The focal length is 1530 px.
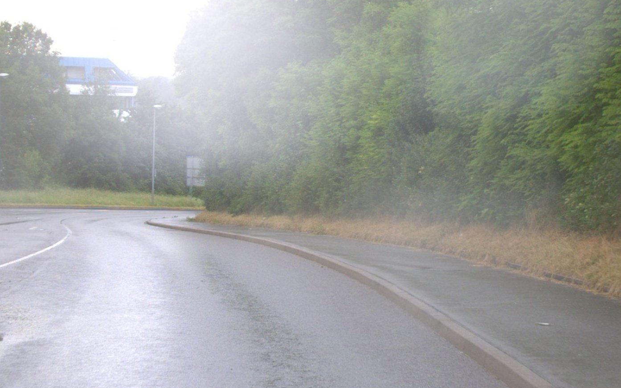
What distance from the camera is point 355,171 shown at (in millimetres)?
41791

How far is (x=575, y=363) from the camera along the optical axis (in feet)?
36.5

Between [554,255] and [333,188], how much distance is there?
77.8 feet

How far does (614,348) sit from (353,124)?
31.8 m

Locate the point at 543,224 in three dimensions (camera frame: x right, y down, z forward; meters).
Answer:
(3.82, 0.50, 24.97)

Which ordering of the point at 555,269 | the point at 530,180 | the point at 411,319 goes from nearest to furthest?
the point at 411,319
the point at 555,269
the point at 530,180

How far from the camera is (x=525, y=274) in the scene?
21.2 metres

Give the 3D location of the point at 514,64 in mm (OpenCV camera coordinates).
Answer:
(3490, -2203, 26040)

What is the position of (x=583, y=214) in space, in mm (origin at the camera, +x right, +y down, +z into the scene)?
(3979, 305, 22202)

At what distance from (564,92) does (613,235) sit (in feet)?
11.3

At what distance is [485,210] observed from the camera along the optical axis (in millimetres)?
28584

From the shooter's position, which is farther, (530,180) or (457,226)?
(457,226)

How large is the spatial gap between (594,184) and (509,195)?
3.44 meters

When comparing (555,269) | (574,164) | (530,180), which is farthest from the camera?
(530,180)

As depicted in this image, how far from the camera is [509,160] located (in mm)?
26646

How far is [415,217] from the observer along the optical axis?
107ft

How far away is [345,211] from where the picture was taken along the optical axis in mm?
44685

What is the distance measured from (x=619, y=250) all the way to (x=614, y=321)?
5.58m

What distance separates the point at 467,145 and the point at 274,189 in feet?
83.0

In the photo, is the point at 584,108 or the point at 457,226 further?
the point at 457,226

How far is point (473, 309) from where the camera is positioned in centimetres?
1570

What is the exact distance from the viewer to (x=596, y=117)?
71.9ft

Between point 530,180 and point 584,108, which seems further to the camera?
point 530,180
